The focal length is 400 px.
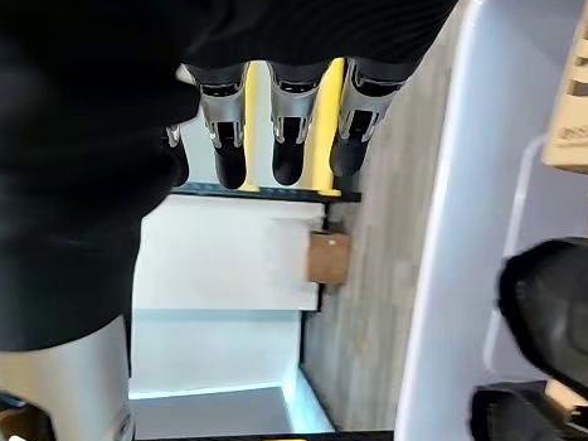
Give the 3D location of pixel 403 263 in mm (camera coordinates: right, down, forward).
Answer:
(298, 120, 1100)

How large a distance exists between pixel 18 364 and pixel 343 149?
0.422ft

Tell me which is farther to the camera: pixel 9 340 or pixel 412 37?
pixel 412 37

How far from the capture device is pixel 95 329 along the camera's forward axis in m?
0.063

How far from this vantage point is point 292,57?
0.267 feet

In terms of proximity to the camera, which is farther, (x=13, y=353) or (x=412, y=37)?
(x=412, y=37)

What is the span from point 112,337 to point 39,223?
1.00 inches

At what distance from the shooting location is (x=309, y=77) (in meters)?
0.117

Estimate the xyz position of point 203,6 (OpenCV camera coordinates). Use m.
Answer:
(-0.012, -0.028, 0.054)

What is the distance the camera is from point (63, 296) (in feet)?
0.187

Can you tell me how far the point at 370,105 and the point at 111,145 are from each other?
93mm

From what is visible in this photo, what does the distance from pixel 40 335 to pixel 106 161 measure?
2.9 centimetres

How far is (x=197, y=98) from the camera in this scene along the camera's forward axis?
64mm

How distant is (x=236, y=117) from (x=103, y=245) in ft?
0.305

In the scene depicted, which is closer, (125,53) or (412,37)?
(125,53)

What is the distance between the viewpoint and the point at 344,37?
7.9cm

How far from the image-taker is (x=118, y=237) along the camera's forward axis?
0.197 ft

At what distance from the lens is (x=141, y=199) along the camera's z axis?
0.198 feet

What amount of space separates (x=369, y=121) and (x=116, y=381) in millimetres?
110

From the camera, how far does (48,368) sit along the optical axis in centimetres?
6.1

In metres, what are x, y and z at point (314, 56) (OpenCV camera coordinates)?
(0.004, -0.032, 0.082)
